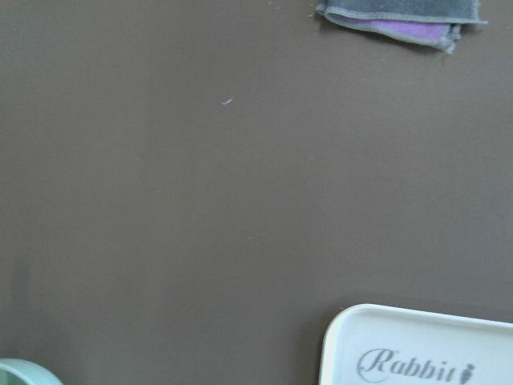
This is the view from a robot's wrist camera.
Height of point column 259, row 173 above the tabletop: 0.0 centimetres.
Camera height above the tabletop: 32.2 centimetres.
